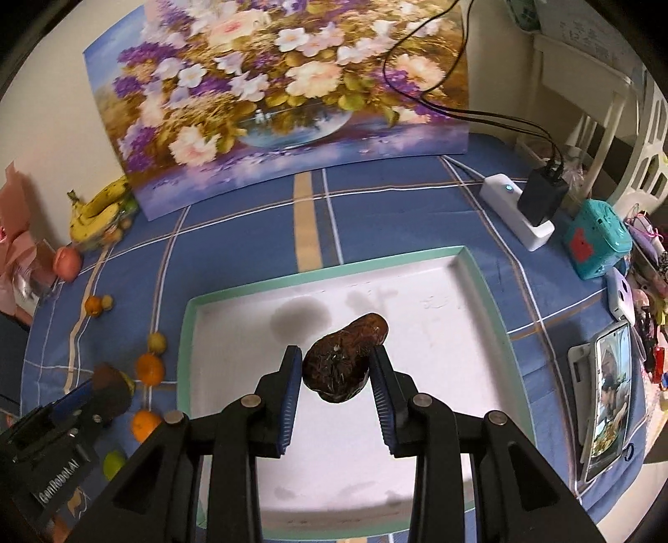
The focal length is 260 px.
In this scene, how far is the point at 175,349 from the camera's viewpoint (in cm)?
24.4

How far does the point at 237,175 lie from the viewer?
356 mm

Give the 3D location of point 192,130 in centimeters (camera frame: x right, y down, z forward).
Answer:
(-21.0, -23.3, 28.7)

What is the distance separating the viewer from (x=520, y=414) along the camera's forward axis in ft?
0.501

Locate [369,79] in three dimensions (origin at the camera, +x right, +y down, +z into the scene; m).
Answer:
(0.051, -0.288, 0.266)

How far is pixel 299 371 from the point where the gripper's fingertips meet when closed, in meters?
0.026

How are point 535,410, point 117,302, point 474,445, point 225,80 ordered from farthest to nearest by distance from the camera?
point 117,302 → point 225,80 → point 535,410 → point 474,445

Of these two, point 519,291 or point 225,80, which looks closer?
point 519,291

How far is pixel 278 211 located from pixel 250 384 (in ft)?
0.708

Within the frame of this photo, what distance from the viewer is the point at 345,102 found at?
0.957 ft

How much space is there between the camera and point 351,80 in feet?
0.880

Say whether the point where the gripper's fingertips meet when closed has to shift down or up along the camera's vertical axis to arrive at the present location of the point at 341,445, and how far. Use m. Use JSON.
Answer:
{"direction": "down", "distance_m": 0.093}

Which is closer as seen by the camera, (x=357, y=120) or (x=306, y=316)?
(x=306, y=316)

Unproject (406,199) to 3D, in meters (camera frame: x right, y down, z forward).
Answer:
(0.094, -0.113, 0.309)

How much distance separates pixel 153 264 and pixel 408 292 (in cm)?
35.1

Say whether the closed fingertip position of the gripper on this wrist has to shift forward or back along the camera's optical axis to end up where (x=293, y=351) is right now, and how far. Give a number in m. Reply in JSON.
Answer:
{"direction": "back", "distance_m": 0.020}

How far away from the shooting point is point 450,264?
24.9 centimetres

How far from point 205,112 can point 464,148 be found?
413mm

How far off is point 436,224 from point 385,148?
0.528 feet

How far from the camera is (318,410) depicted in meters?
0.198

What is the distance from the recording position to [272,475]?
0.171m

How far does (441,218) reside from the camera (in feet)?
0.942

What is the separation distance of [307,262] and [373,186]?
149mm

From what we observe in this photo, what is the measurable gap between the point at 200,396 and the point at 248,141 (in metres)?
0.339

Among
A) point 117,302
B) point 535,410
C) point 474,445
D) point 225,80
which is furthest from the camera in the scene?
point 117,302

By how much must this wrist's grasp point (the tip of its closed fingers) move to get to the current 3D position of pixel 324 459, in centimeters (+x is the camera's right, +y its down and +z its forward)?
(-0.8, 10.5, 4.7)

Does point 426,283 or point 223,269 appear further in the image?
point 223,269
